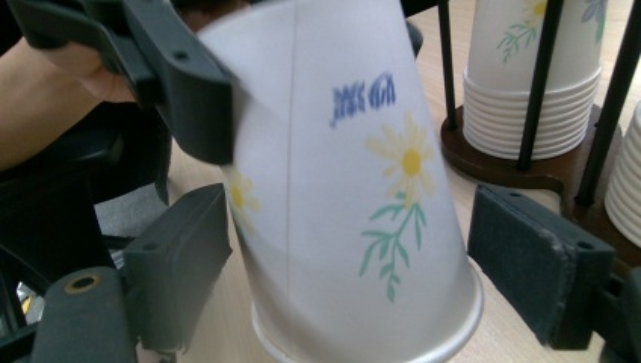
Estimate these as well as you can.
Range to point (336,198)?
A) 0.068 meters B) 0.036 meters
A
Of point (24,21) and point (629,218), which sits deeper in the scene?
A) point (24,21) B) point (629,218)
B
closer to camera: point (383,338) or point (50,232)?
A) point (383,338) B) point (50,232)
A
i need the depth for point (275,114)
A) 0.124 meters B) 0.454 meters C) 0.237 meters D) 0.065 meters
D
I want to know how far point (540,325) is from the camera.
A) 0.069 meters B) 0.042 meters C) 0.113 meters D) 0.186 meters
A
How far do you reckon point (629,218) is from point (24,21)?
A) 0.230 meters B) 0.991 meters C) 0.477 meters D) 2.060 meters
A
